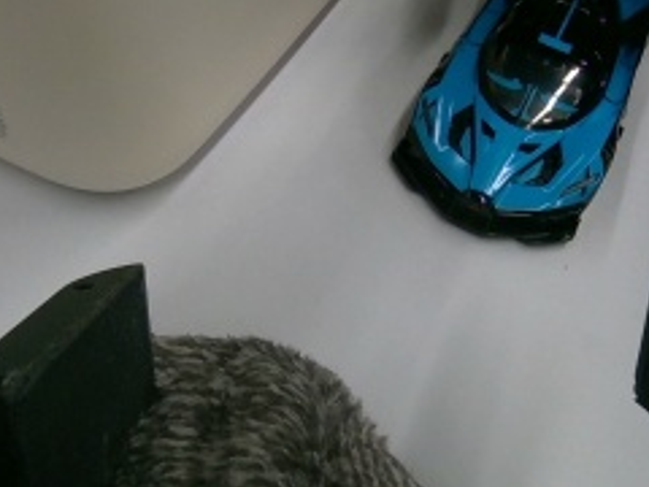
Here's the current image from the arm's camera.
How far are point [458, 79] and point [112, 106] from each other (centimetres)? Round it. -> Estimated: 12 centimeters.
Distance from camera: which is greater, point [112, 106] or point [604, 334]? -> Point [604, 334] is further away.
How far is point [458, 79] from where the picture was taken (centimetres)? Round it. -> Depth: 20 centimeters.
Please verify whether the lens is less than 48 centimeters from point [385, 142]. Write 1 for yes and 0 for no. -> 1
how far is it point [204, 250] to point [385, 142]
Measure in centimetres. Round it. -> Roughly 8 centimeters in a straight line.
